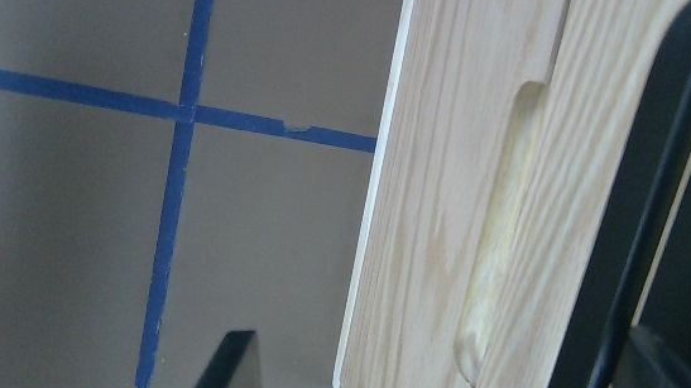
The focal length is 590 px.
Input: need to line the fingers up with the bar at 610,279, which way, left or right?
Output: Hmm, right.
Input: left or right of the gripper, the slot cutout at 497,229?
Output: From what I can see, right.
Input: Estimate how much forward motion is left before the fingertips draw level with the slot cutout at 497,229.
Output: 8.2 cm more.
